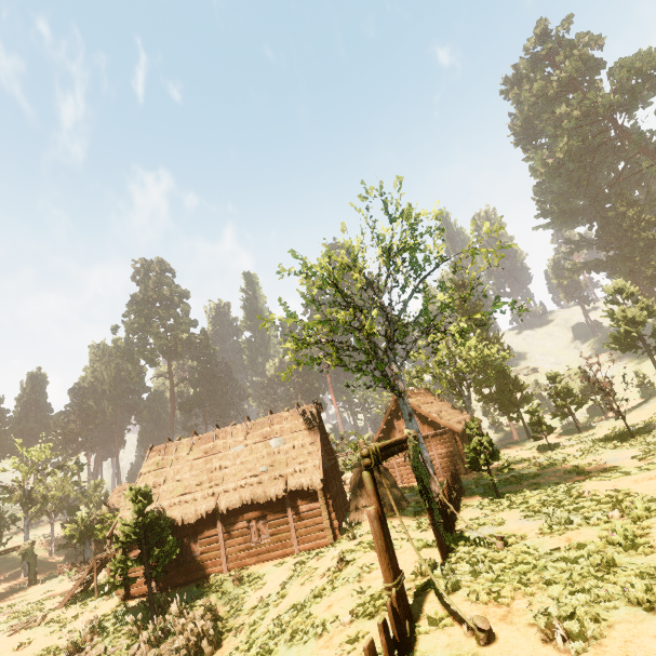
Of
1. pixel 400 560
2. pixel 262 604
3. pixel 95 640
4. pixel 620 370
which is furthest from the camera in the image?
pixel 620 370

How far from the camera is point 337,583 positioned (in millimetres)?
11045

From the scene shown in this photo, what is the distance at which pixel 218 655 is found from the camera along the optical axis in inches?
487

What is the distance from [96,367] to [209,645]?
268 feet

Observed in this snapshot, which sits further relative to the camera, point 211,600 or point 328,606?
point 211,600

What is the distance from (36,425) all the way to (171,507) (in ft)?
236

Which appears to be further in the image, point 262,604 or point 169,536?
point 169,536

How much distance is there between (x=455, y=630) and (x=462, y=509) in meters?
9.57

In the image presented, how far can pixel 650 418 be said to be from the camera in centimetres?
2577

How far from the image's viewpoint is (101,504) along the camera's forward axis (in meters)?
50.6

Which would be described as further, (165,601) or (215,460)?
(215,460)

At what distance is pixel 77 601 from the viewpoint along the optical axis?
2079cm

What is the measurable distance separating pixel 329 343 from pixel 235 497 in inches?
400

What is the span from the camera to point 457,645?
6.23 metres

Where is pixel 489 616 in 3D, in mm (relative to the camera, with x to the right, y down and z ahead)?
(3178, 5715, 6778)

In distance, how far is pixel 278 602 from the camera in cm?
1293

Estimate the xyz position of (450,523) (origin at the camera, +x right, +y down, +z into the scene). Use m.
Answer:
(4.33, 6.96, 12.20)

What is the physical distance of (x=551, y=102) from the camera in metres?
64.3

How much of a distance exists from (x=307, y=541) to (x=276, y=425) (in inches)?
294

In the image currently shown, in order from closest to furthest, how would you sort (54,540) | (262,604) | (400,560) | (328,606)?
(328,606) → (400,560) → (262,604) → (54,540)

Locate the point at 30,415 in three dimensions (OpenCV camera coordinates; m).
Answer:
(-59.64, 17.71, 69.94)

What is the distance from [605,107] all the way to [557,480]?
196ft

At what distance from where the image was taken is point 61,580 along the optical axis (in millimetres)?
29427
